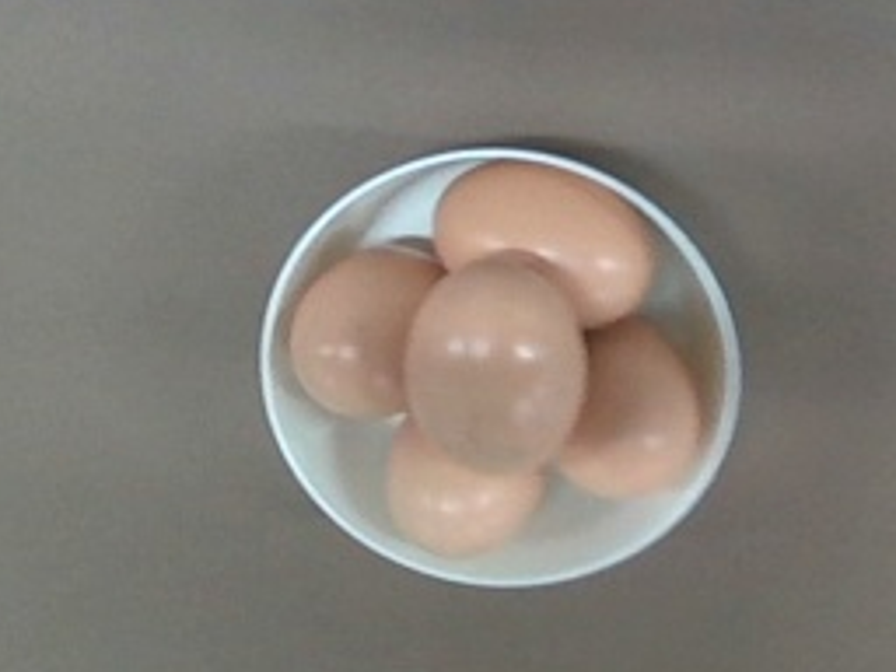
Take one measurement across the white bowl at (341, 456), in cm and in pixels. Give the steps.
Real span: about 12.1 cm
Edges: (260, 367), (740, 367)
Apparent span = 740 - 260 = 480 px
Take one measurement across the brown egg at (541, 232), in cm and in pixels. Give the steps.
Real span: about 5.4 cm
Edges: (446, 192), (649, 279)
Apparent span = sqrt((649 - 446)^2 + (279 - 192)^2) = 221 px
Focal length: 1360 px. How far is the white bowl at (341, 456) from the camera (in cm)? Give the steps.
Depth = focal length * real span / apparent span = 1360 * 12.1 / 480 = 34.3 cm
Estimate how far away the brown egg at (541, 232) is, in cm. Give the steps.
Depth = focal length * real span / apparent span = 1360 * 5.4 / 221 = 33.2 cm
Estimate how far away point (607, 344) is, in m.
0.34
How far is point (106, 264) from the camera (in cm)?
37.5
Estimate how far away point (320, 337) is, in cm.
33.0
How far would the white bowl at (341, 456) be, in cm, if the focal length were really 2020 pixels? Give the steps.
Depth = focal length * real span / apparent span = 2020 * 12.1 / 480 = 50.9 cm
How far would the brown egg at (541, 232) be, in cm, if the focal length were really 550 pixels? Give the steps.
Depth = focal length * real span / apparent span = 550 * 5.4 / 221 = 13.4 cm
